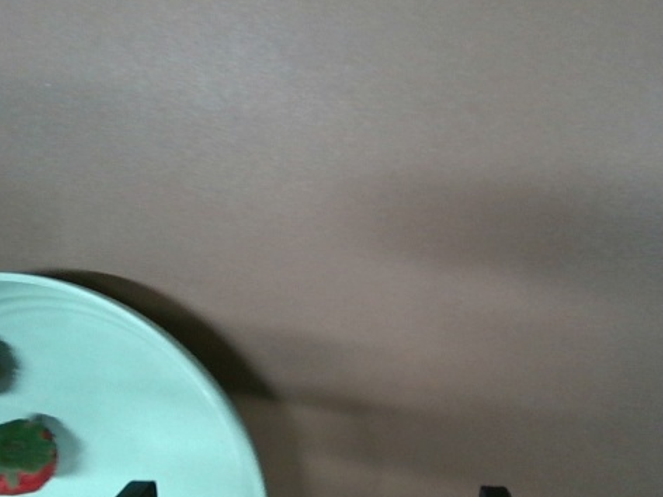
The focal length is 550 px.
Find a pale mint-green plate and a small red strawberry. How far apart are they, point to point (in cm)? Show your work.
Pale mint-green plate: at (141, 413), depth ≈ 24.0 cm
Small red strawberry: at (16, 462), depth ≈ 22.5 cm
Difference across the image ≈ 5.0 cm
Depth difference = 24.0 − 22.5 = 1.5 cm
Straight-line distance = √(difference across the image² + depth difference²) = √(5.0² + 1.5²) = 5.2 cm
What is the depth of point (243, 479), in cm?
23.0
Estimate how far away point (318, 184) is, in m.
0.207
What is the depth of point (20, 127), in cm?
21.6
